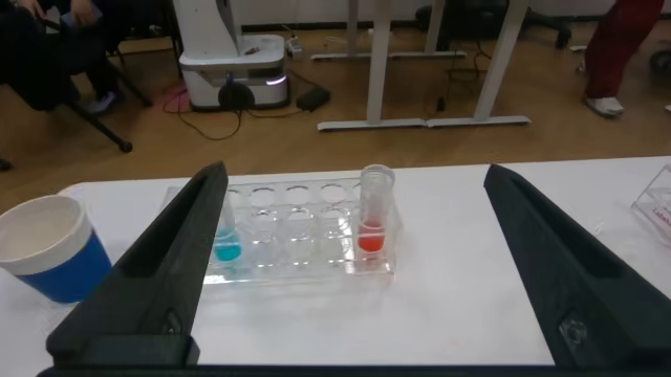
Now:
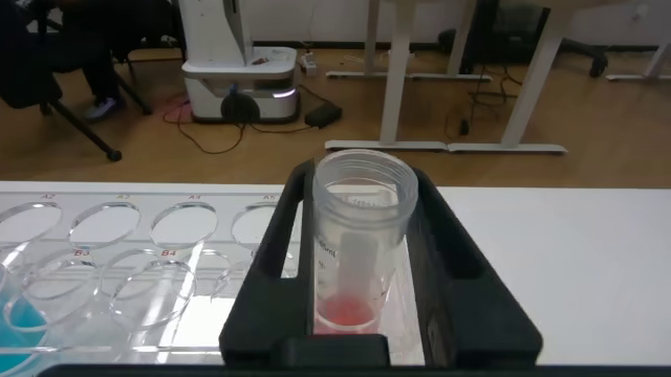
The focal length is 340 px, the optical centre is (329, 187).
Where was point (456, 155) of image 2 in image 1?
[435, 130]
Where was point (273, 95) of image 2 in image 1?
[266, 83]
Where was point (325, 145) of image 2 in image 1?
[317, 126]
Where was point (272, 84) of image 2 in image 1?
[264, 72]
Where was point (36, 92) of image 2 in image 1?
[55, 95]
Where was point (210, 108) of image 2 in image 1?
[208, 97]
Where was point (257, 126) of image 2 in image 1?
[253, 112]
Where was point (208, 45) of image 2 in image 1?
[202, 38]
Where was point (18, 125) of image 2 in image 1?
[25, 122]
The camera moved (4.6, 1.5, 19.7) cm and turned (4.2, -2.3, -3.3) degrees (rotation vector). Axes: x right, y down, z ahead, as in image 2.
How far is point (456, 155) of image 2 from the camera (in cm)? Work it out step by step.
Same point in image 1: (435, 130)
Lens distortion: small
With the camera's turn undone = (435, 130) rotated by (-4.2, 2.3, 3.3) degrees = (452, 161)
Disparity in y = 161 - 155 = 6 px, too small to triangulate
Estimated depth: about 163.3 cm
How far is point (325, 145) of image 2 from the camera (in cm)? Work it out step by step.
Same point in image 1: (317, 126)
Lens distortion: small
With the camera's turn undone = (317, 126) rotated by (-4.2, 2.3, 3.3) degrees = (333, 151)
Disparity in x = 333 - 325 = 8 px, too small to triangulate
Estimated depth: about 165.0 cm
